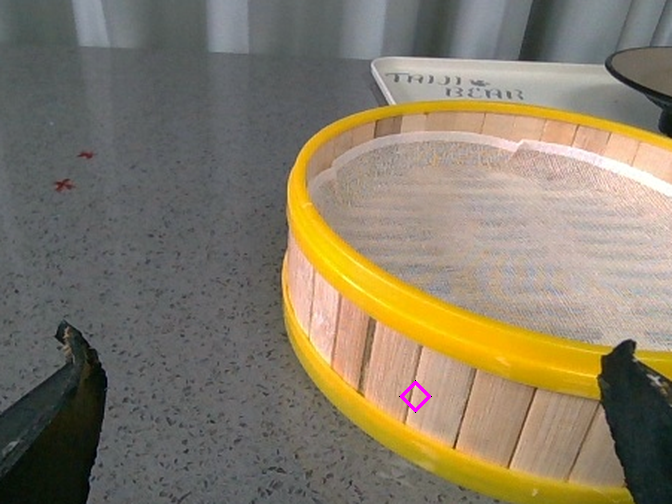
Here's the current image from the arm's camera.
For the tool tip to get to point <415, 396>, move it 32 millimeters right, 73 millimeters down and 70 millimeters forward.
